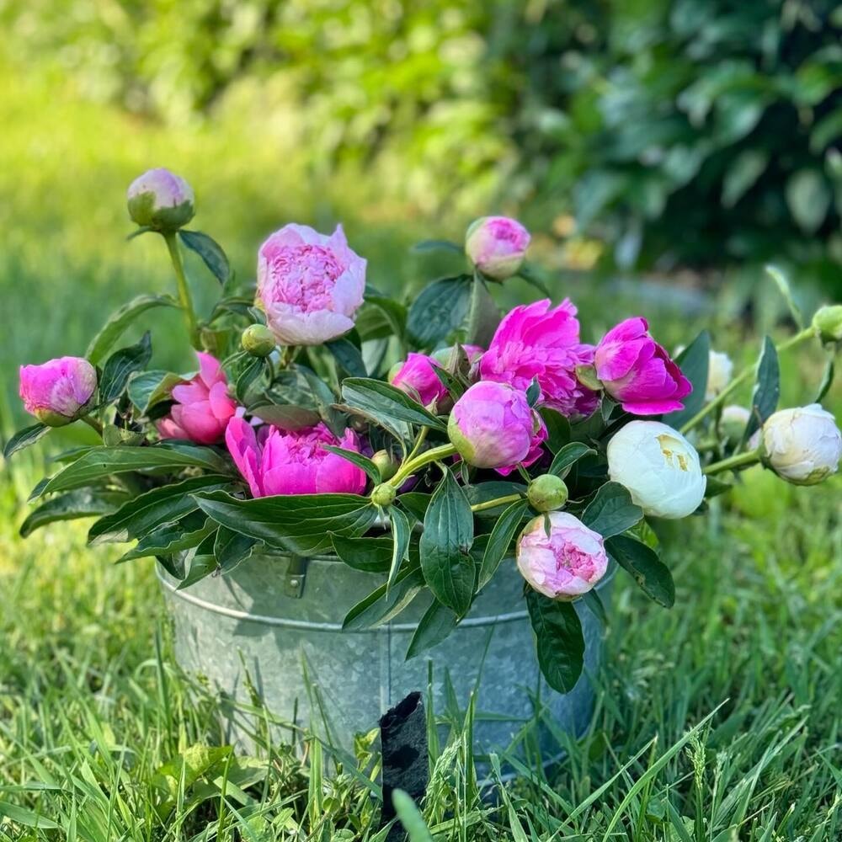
the white peony bloom at pixel (657, 469) range from camera = 4.1 feet
the galvanized metal bucket camera range = 4.4 feet
the magenta peony flower at pixel (294, 460) depth = 4.2 feet
estimated depth of the flower stem at pixel (743, 379) = 4.6 feet
the spot at (300, 393) depth from viewpoint = 4.4 feet
